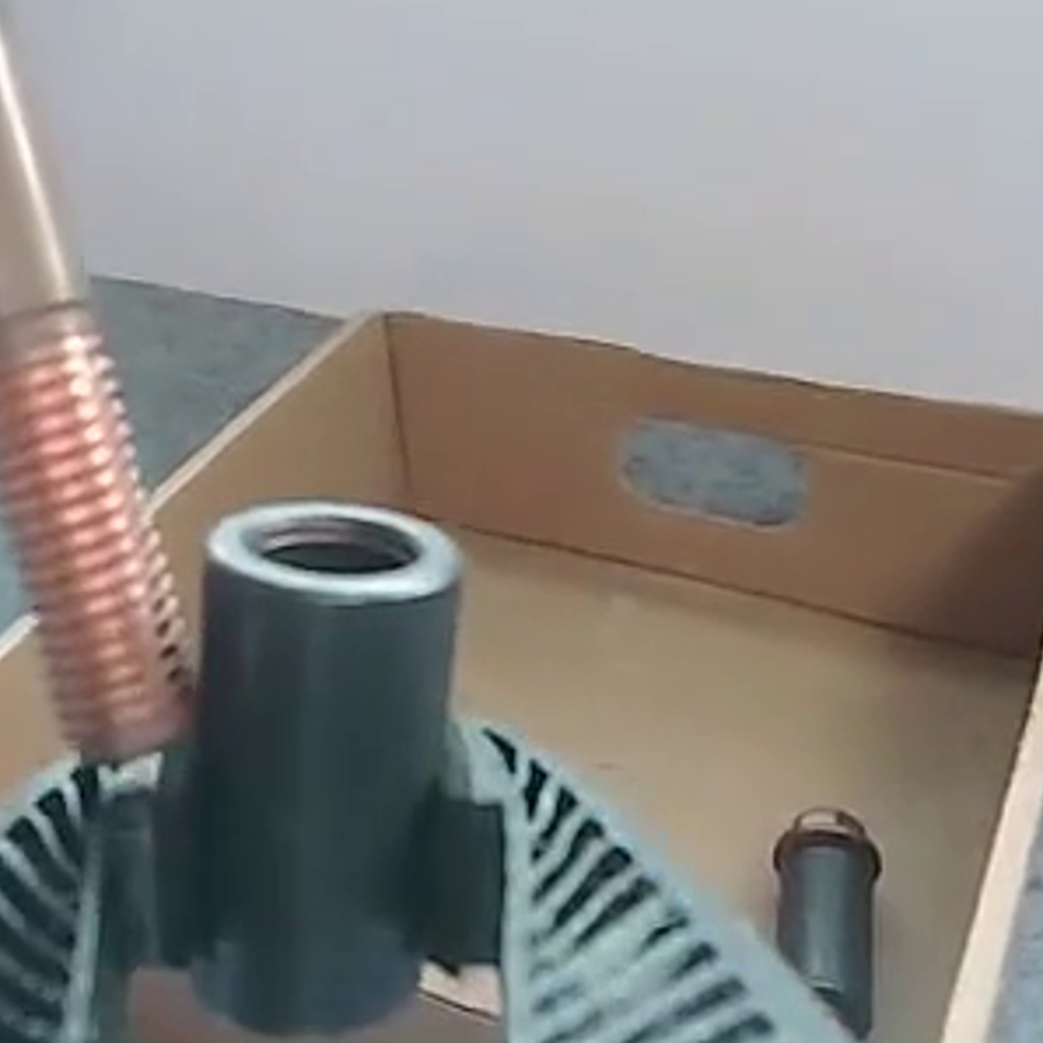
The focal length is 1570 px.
Is the sleeve seen at column 316, row 750 small enough across to fit a 4 cm opening? -> Yes
Please estimate the real-world length of the sleeve seen at column 316, row 750, taking its longest visible dimension. Report lengths in cm. -> Approximately 4.0 cm
Find the depth of the sleeve seen at column 316, row 750. Report lengths in cm. -> Approximately 11.1 cm
